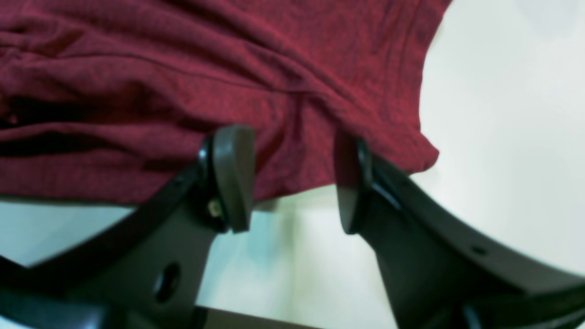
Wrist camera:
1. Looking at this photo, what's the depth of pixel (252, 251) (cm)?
Approximately 15 centimetres.
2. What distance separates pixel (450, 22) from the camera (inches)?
Approximately 7 inches.
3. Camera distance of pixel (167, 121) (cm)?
Approximately 15 centimetres.
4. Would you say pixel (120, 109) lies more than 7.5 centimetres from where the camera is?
Yes.
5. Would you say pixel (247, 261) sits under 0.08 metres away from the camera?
No.
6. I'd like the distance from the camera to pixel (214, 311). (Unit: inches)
Approximately 6 inches.
